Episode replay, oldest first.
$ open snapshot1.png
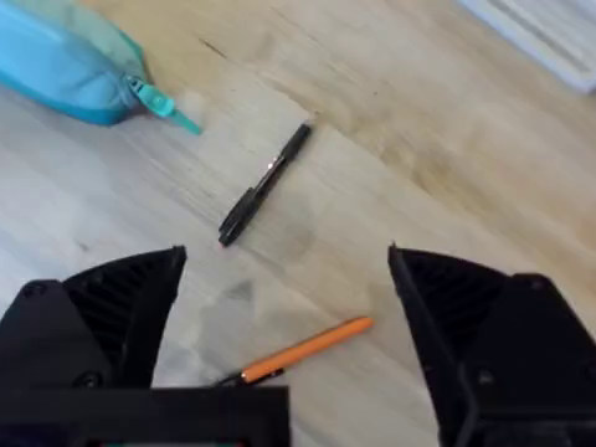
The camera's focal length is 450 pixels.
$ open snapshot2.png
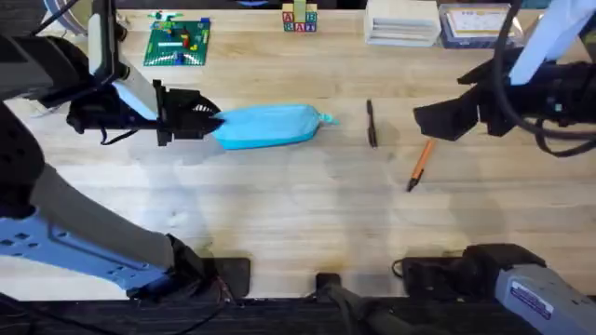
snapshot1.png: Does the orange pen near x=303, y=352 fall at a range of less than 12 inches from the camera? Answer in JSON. {"value": false}
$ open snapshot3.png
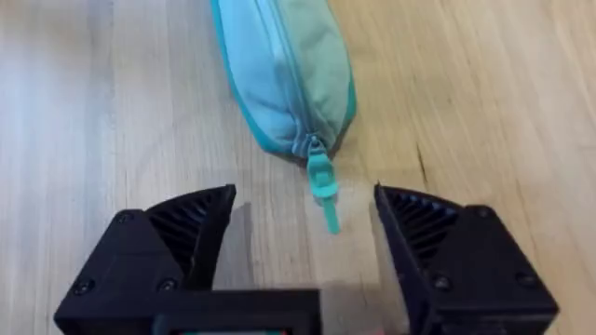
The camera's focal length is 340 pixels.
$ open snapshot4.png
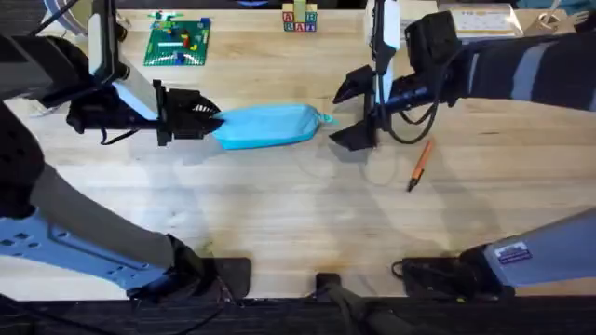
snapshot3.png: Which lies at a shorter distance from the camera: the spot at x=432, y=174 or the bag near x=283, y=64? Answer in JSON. {"value": "bag near x=283, y=64"}
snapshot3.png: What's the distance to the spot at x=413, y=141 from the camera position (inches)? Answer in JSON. {"value_in": 10}
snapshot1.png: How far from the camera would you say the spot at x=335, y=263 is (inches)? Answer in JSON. {"value_in": 15}
